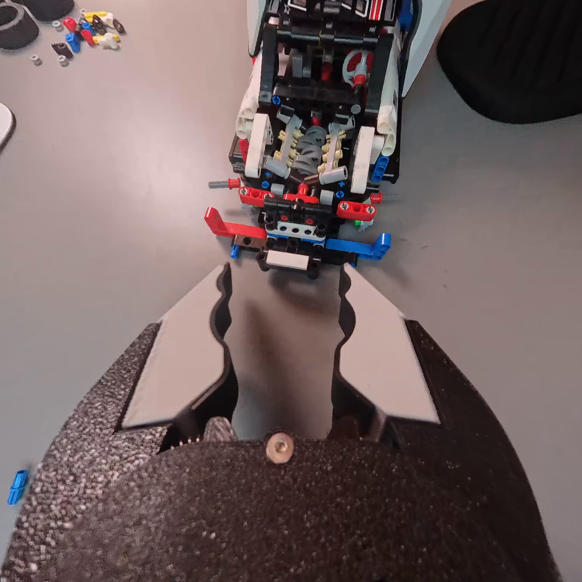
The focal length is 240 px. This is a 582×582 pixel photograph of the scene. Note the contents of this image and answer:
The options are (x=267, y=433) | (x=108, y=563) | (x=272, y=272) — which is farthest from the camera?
(x=272, y=272)

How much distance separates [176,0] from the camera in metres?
0.252

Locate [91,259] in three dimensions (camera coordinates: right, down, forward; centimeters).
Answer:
(-14.2, -2.2, 17.5)

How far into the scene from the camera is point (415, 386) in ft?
0.226

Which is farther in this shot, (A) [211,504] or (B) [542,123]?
(B) [542,123]

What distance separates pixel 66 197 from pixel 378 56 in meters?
0.236

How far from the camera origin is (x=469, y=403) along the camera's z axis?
0.212ft

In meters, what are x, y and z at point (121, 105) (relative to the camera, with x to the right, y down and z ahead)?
(-0.149, -0.163, 0.215)

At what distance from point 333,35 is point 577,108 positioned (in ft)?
0.684

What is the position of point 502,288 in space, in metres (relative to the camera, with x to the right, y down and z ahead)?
(0.140, -0.002, 0.162)

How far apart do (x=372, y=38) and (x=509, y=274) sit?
6.52 inches

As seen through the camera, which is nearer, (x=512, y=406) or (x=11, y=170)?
(x=512, y=406)

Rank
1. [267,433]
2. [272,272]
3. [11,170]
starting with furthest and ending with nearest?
[11,170] → [272,272] → [267,433]

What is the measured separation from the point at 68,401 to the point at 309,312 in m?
0.158

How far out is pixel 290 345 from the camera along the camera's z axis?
6.12 inches

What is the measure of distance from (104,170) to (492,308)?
0.993 feet

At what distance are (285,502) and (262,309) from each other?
122 millimetres

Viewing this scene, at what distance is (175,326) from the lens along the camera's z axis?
89mm

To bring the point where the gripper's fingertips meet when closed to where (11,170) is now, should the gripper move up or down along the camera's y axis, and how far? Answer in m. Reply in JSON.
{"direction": "up", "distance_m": 0.083}

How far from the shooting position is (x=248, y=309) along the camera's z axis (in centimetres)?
16.3

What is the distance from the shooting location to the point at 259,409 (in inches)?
5.73

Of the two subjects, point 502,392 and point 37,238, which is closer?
point 502,392

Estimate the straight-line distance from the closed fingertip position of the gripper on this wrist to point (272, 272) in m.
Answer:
0.021

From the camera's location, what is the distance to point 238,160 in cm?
17.2

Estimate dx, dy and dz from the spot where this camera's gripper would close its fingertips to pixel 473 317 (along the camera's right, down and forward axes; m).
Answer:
(0.118, 0.032, 0.004)

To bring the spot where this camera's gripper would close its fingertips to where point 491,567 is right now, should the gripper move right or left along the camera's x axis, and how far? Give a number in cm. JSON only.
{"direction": "right", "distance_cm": 3.1}

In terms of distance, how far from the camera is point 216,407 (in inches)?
2.68
